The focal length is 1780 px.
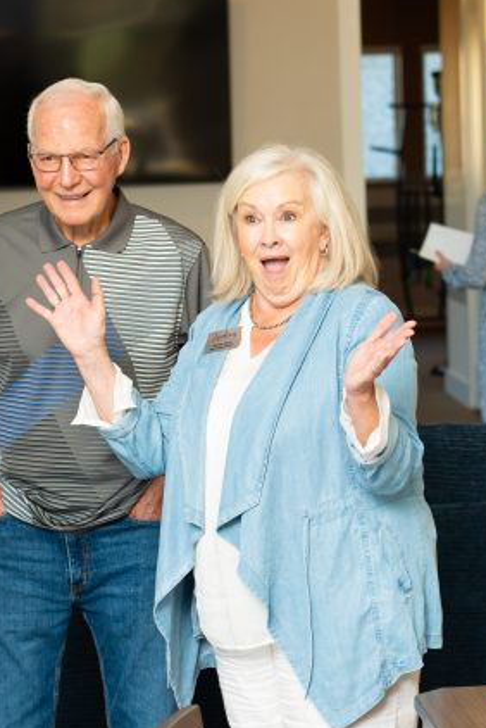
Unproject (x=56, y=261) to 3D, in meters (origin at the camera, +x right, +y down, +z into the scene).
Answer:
(-0.31, -0.17, 2.93)

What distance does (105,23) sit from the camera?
27.3 ft

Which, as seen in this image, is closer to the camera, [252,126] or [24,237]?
[24,237]

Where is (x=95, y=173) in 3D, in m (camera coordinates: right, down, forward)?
(-0.24, -0.31, 2.85)

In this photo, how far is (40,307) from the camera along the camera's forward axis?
2.72 m

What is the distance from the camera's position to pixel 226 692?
8.35 ft

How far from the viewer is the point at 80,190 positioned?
2.85 metres

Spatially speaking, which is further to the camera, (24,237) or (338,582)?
(24,237)

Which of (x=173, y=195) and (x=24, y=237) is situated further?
(x=173, y=195)

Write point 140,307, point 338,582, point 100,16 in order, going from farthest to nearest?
point 100,16, point 140,307, point 338,582

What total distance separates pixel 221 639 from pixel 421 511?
13.2 inches

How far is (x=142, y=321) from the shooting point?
295cm

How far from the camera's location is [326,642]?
7.96ft

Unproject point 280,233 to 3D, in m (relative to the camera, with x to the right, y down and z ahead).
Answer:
(0.05, -0.18, 2.50)

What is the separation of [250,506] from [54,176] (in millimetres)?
713

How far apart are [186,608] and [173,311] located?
55 centimetres

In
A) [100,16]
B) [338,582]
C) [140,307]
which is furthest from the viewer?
[100,16]

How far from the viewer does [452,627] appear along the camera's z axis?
3.78m

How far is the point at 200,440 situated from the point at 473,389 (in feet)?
26.2

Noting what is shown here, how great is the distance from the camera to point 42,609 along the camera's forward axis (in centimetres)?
298

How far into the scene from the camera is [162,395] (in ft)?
8.92

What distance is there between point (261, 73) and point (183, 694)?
20.1 feet

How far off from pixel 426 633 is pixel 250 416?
0.39 meters
